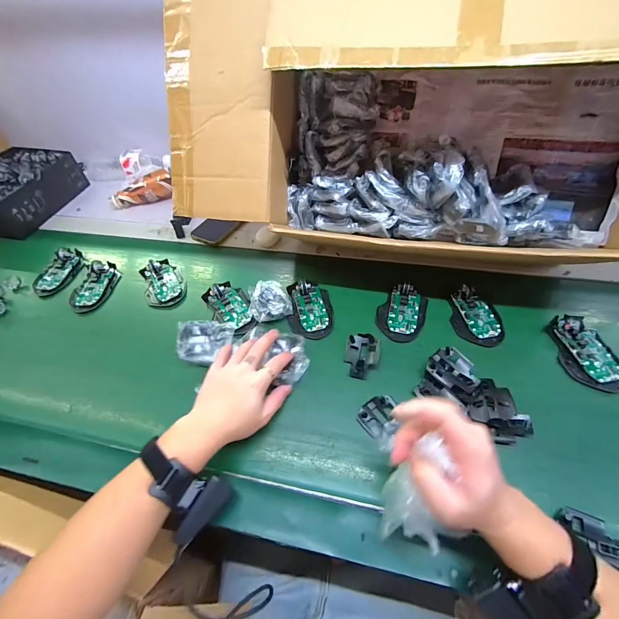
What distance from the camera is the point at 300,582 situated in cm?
47.6

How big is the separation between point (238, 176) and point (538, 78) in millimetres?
476

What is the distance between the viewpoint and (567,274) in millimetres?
546

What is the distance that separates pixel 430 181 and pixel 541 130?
19.9 cm

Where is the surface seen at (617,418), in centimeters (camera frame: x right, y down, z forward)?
(40.7, 14.4, 42.1)

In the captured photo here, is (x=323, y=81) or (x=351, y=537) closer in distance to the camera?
(x=351, y=537)

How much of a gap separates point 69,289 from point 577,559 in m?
0.809

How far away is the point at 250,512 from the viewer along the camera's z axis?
0.362 m

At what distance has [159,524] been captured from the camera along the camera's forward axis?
0.321 m

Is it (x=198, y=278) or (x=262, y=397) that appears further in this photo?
(x=198, y=278)

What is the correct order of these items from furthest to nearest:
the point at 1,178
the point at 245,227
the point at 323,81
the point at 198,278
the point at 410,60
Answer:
1. the point at 1,178
2. the point at 245,227
3. the point at 198,278
4. the point at 323,81
5. the point at 410,60

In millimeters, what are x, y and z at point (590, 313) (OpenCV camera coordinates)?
(455, 6, 515)

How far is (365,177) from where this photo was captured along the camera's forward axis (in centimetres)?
50.4

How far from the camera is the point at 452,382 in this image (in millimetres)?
431

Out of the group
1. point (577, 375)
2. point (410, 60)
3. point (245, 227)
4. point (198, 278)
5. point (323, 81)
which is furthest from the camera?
point (245, 227)

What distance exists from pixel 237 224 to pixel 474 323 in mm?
502

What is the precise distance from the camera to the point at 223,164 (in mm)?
468

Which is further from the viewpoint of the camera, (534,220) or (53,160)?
(53,160)

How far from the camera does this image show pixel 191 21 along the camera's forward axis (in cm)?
43.1

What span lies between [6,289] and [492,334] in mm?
874

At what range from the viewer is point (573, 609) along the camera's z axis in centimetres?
24.8

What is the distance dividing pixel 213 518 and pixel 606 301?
661 mm

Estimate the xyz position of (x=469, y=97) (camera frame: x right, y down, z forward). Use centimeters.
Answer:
(25.5, -33.9, 50.7)
